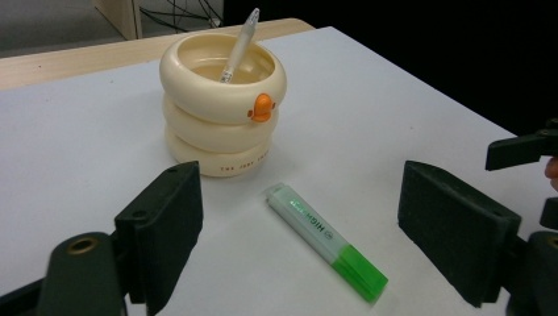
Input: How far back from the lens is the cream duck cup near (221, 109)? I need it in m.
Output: 0.204 m.
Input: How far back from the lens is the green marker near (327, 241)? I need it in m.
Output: 0.233 m.
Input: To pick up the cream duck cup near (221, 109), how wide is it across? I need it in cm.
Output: 9.6 cm.
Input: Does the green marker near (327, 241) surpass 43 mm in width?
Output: No.
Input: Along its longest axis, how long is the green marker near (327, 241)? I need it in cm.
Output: 12.1 cm.
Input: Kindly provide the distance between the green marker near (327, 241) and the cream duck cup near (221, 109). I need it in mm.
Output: 133 mm.
